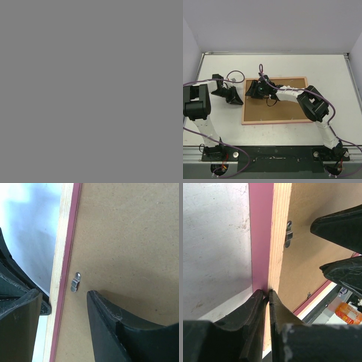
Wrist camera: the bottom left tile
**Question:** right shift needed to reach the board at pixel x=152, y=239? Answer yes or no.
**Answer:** yes

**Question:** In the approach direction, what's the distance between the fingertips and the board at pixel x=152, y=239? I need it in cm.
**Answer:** 0.7 centimetres

